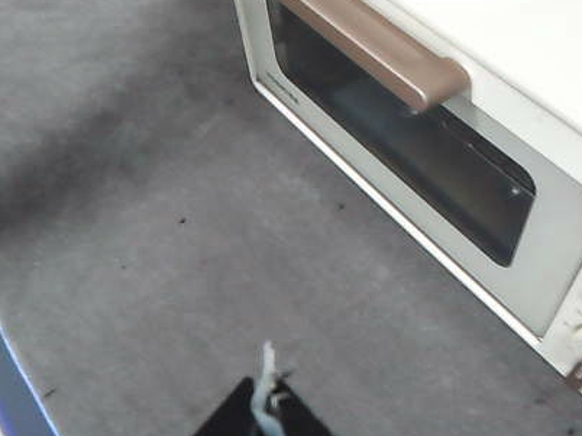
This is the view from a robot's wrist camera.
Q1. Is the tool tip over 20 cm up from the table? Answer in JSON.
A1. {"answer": true}

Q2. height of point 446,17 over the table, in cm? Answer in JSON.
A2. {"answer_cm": 20.6}

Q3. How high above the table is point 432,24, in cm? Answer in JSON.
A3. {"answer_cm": 20.4}

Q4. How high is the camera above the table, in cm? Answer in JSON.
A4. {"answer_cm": 40.8}

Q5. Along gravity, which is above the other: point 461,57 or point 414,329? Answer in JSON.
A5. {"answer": "point 461,57"}

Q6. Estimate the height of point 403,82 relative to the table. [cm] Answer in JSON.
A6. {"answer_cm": 19.7}

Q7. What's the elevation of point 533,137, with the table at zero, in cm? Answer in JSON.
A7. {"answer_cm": 18.4}

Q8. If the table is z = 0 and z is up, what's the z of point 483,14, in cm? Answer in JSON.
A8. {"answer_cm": 20.6}

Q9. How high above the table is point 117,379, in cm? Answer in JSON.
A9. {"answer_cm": 0.0}

